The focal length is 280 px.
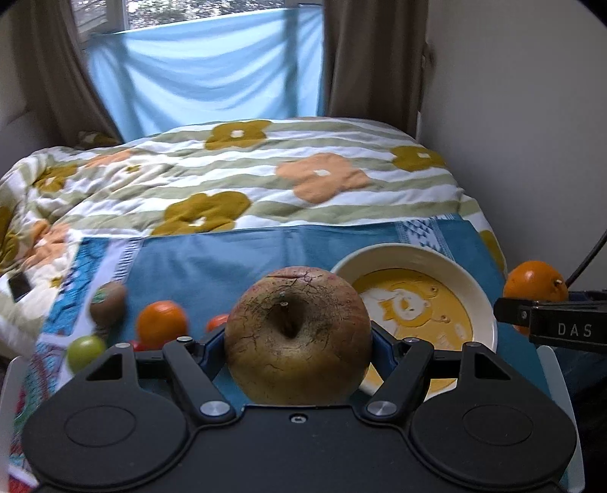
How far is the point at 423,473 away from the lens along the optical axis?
40 mm

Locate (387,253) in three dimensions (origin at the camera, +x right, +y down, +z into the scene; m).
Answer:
(0.110, -0.013, 0.339)

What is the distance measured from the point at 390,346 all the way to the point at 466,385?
0.134ft

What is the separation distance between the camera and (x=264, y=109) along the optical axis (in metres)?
1.41

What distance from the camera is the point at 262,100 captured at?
4.510ft

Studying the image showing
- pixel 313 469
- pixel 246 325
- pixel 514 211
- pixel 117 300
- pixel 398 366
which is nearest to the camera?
pixel 313 469

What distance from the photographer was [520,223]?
28.91 inches

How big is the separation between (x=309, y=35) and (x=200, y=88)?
0.65m

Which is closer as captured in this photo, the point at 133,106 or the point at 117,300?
the point at 117,300

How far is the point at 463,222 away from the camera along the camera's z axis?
0.41 metres

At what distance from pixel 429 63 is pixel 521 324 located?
144.5 centimetres

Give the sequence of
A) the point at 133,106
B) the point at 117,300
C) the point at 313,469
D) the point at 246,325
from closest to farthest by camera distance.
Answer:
the point at 313,469 < the point at 246,325 < the point at 117,300 < the point at 133,106

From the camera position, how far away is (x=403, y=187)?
0.82 m

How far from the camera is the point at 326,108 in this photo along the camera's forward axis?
135.6 centimetres

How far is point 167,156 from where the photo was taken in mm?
993

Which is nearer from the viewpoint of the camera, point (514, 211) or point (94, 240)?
point (94, 240)

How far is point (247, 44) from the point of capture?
1.13m

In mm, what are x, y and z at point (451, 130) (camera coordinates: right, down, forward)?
(680, -595, 1028)

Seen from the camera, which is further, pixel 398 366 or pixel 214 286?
pixel 214 286

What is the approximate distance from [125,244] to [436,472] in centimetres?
46.9

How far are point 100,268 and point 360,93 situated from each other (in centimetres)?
139.1

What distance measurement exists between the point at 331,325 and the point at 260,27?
1.57 metres

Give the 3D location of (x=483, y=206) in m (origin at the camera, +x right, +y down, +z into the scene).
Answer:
(0.727, -0.227, 0.929)
